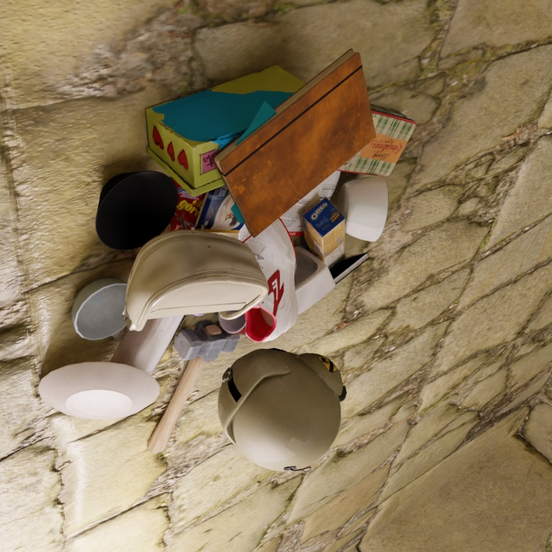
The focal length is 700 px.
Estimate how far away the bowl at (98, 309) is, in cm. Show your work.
Opposite edges: (100, 278), (100, 339)
Real size ≈ 9.1 cm
Size in the image = 339 - 278 = 61 px
Depth = focal length × real size / size in the image = 700 × 9.1 / 61 = 104.4 cm
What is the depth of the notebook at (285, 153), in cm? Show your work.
Opposite edges: (232, 198), (366, 88)
Real size ≈ 22.9 cm
Size in the image = √((366 - 232)² + (198 - 88)²) = 173 px
Depth = focal length × real size / size in the image = 700 × 22.9 / 173 = 92.7 cm
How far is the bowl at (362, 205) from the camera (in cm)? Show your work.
Opposite edges: (366, 176), (366, 241)
Real size ≈ 11.6 cm
Size in the image = 241 - 176 = 65 px
Depth = focal length × real size / size in the image = 700 × 11.6 / 65 = 124.9 cm
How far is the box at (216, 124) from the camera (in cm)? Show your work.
Opposite edges: (146, 135), (304, 83)
Real size ≈ 22.3 cm
Size in the image = √((304 - 146)² + (135 - 83)²) = 166 px
Depth = focal length × real size / size in the image = 700 × 22.3 / 166 = 94.0 cm
